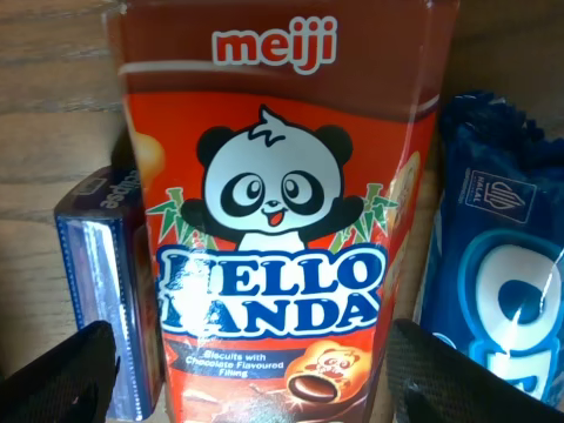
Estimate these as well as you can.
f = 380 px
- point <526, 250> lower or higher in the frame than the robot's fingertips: higher
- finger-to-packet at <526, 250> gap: 7.4 cm
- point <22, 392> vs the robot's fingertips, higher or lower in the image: lower
